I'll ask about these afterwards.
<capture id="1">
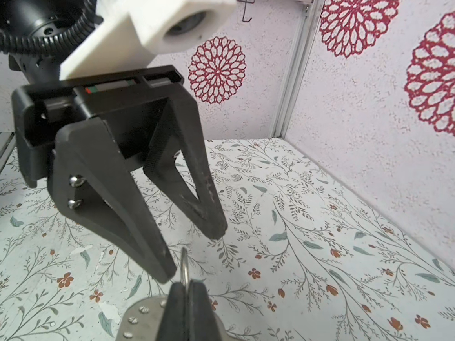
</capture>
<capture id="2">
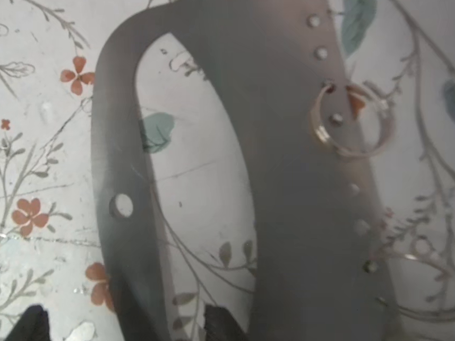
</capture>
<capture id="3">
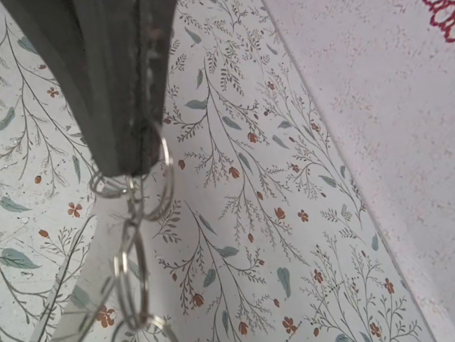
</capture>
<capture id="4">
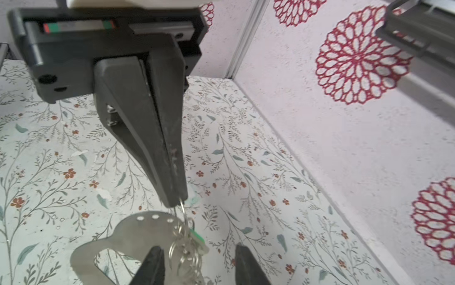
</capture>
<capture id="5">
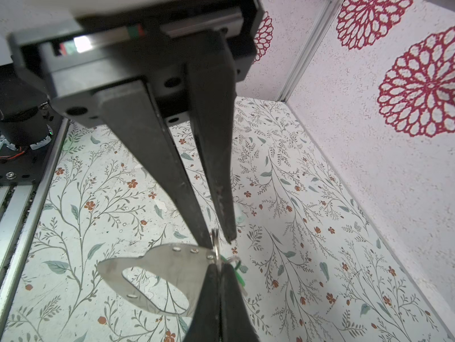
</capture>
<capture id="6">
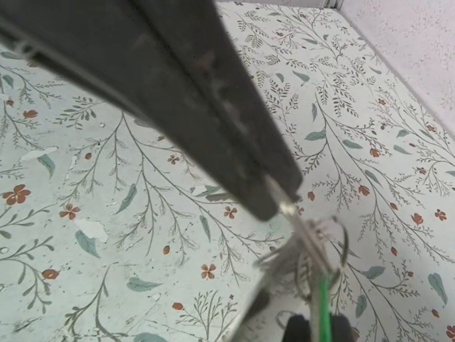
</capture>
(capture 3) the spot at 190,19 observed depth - 56 cm
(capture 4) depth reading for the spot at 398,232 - 52 cm
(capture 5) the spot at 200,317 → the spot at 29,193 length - 40 cm
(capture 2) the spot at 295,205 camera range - 13 cm
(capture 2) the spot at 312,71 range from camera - 12 cm
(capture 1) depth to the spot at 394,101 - 58 cm
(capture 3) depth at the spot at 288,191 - 49 cm
